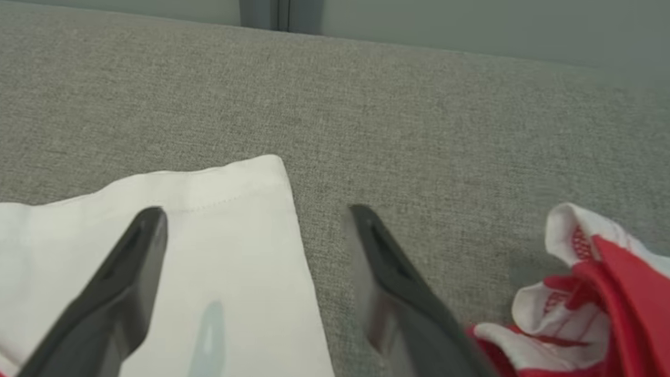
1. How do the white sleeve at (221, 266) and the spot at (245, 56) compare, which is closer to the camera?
The white sleeve at (221, 266), it seems.
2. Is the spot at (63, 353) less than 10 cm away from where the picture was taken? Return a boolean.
true
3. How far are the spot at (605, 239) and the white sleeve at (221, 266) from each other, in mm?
The distance is about 118 mm.
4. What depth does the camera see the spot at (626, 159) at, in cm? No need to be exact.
Close to 23 cm.
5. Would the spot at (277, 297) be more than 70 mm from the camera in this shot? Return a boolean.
true
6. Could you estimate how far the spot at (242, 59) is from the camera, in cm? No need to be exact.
Looks like 23 cm.
